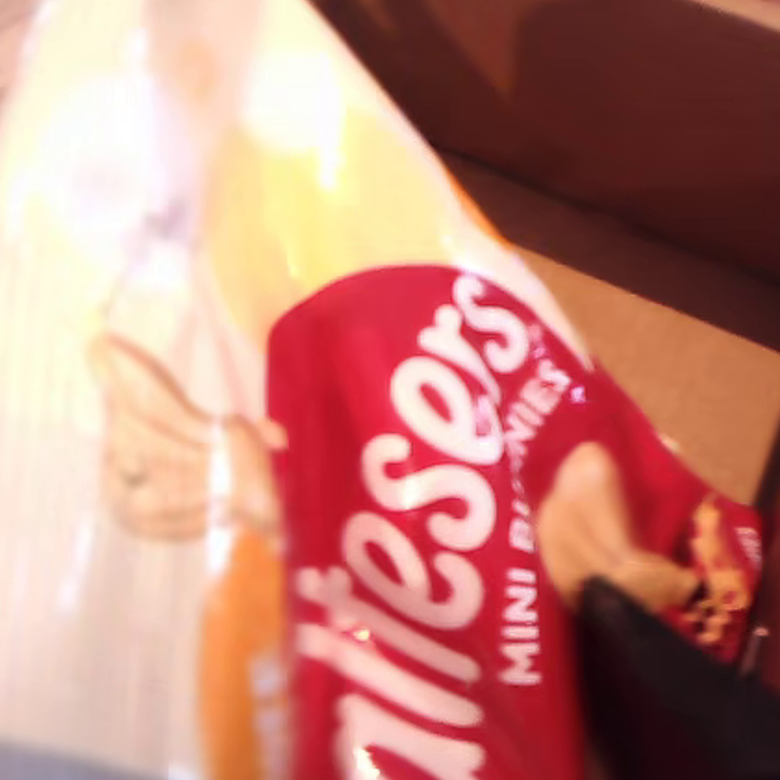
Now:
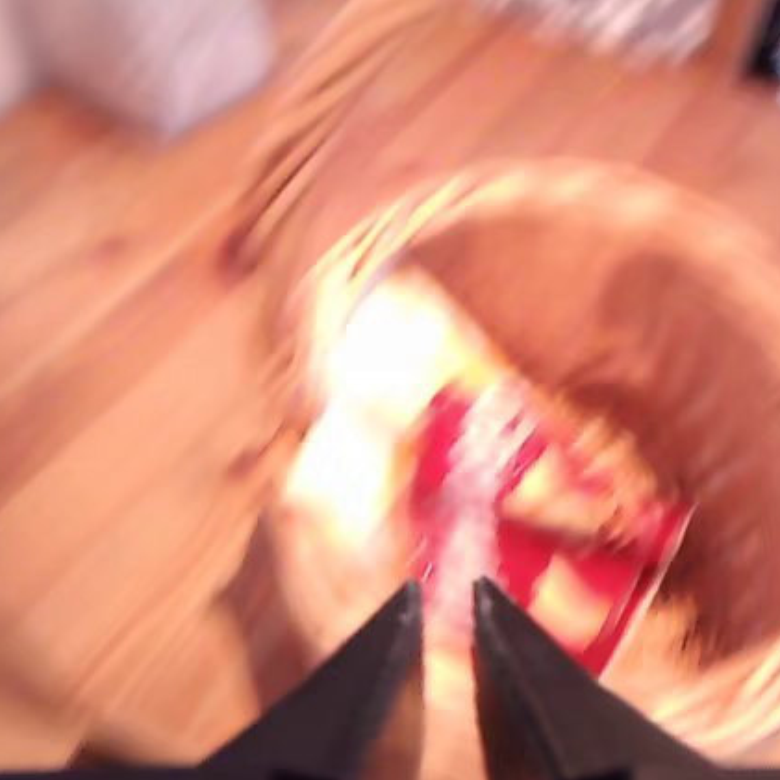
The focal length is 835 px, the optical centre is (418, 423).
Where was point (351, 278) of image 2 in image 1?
out of view
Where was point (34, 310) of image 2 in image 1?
out of view
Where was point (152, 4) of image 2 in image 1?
out of view
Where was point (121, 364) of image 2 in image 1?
out of view
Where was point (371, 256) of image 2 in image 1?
out of view
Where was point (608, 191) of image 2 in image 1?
out of view
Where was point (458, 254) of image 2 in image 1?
out of view
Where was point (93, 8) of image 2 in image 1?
out of view
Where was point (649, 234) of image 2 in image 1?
out of view
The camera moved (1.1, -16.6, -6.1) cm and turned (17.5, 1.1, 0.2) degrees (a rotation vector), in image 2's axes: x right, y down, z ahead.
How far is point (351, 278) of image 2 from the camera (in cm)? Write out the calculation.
Match in image 1: out of view, so can't triangulate
Depth ≈ 28.2 cm
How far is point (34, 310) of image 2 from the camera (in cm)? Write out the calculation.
Match in image 1: out of view, so can't triangulate
Depth ≈ 44.0 cm
